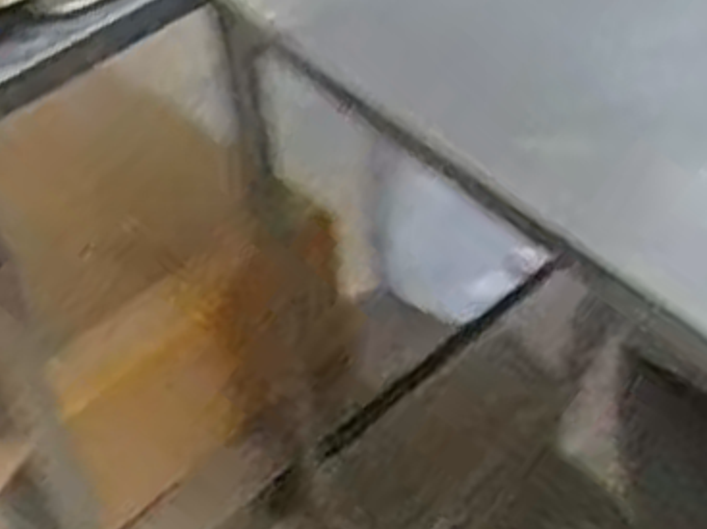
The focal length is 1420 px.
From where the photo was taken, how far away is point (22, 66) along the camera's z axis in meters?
1.146

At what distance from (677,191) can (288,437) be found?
2.503 feet

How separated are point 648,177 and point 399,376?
0.801m

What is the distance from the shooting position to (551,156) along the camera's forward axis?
96.0 cm

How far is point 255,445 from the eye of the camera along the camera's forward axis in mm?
1583

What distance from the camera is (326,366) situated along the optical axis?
160.4cm

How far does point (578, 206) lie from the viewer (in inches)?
37.18

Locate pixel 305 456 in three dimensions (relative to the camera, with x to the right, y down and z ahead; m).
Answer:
(-0.054, 0.218, 1.611)

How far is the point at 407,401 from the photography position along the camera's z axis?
168.9 cm

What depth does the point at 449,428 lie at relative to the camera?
5.611 ft

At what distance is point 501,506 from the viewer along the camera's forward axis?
1.710 m

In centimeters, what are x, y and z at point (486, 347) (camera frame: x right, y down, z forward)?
(16.5, 10.3, 176.1)

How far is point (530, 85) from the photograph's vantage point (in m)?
1.010

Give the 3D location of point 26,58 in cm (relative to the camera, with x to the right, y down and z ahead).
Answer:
(-25.2, -15.9, 113.8)
